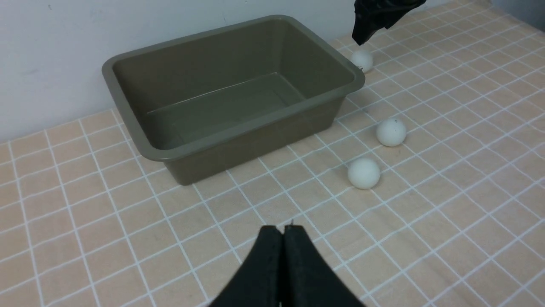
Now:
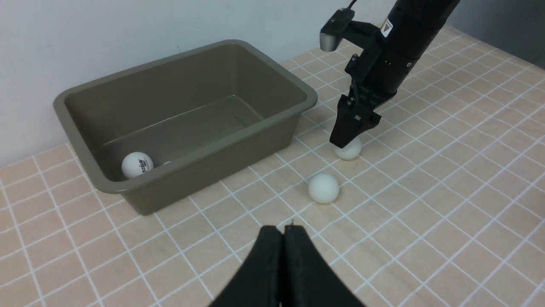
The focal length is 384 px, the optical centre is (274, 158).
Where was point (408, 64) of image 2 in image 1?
moved
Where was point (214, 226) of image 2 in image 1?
[250, 202]
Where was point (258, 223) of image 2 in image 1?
[294, 203]
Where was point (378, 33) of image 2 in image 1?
moved
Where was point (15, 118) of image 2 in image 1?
[64, 80]
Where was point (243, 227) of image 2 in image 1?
[279, 205]
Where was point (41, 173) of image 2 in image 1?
[86, 136]
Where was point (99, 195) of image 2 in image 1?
[141, 162]
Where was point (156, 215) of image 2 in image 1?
[194, 186]
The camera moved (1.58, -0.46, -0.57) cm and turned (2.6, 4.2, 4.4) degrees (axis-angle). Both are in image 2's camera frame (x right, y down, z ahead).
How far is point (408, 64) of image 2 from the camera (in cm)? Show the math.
In image 1: it moved, so can't triangulate
Estimated depth: about 43.4 cm
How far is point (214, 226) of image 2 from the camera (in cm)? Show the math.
In image 1: (250, 202)
Lens distortion: small
With the camera's turn undone = (250, 202) rotated by (-2.6, -4.2, -4.4) degrees = (226, 223)
Disparity in x = 226 - 214 = 12 px
Pixels from centre = 226 - 274 = -48 px
Depth = (focal length * move right - pixels from centre * move ahead) / disparity = (384 * 1.58 - (-48) * (-0.57)) / 12 = (606.72 - 27.36) / 12 = 579.36 / 12 = 48.3 cm
